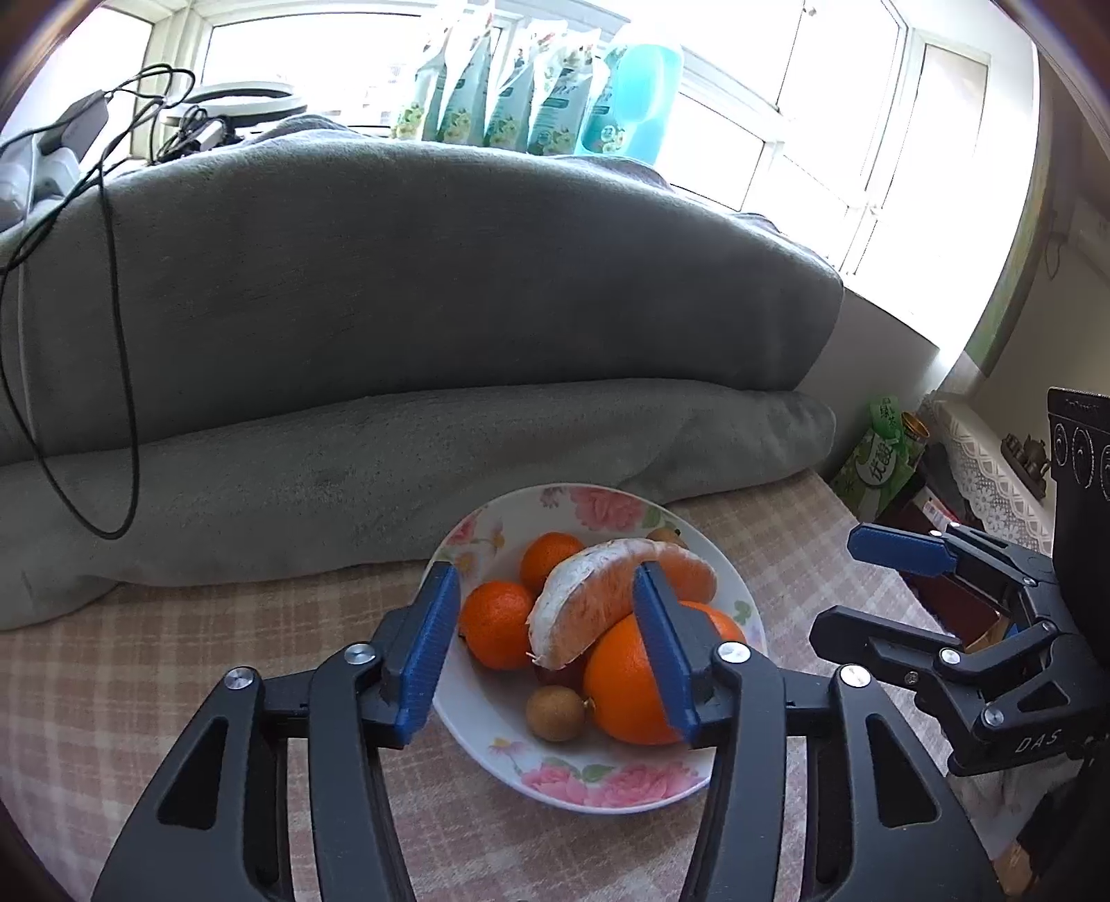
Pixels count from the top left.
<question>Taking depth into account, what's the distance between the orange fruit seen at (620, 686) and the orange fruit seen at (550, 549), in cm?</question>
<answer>8.1 centimetres.</answer>
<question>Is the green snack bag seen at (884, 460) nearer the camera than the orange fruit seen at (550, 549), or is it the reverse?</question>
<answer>The orange fruit.</answer>
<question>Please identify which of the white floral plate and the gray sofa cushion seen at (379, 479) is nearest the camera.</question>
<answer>The white floral plate.</answer>
